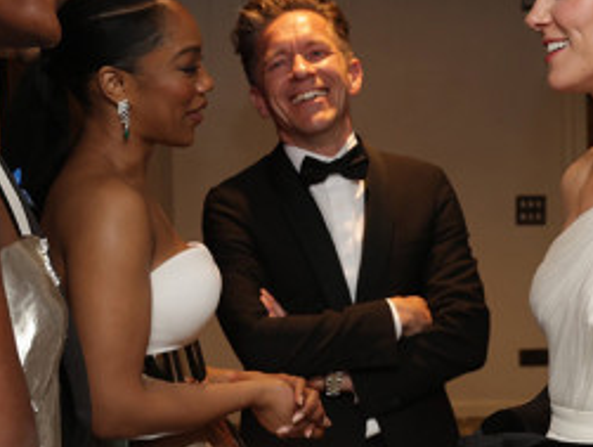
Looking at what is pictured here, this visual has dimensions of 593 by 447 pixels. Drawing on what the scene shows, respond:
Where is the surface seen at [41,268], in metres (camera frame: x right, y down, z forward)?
(-0.27, 0.05, 1.49)

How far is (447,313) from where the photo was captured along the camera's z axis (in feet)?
10.3

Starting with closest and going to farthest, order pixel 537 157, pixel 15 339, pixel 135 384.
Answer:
pixel 15 339 → pixel 135 384 → pixel 537 157

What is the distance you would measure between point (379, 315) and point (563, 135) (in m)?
5.73

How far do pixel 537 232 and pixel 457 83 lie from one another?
42.4 inches

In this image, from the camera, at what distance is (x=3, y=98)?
4.31 metres

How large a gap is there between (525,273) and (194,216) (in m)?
2.12

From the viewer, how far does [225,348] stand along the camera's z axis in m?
8.85

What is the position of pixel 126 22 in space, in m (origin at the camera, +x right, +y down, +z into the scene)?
(-0.32, -0.38, 2.63)

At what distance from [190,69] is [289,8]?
790mm

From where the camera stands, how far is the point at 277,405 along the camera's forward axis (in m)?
2.70

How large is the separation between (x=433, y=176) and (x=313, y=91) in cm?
36

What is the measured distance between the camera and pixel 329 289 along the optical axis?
3180mm

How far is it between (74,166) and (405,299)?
92cm

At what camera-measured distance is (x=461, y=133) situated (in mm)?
8617

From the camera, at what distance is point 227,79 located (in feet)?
28.4

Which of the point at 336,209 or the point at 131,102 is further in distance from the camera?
the point at 336,209

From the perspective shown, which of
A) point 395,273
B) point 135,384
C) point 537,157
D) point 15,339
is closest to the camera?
point 15,339

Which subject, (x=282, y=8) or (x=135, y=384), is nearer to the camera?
(x=135, y=384)

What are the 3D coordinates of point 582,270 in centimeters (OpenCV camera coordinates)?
(49, 8, 232)

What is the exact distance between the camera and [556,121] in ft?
28.0

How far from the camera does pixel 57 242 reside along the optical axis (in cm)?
241
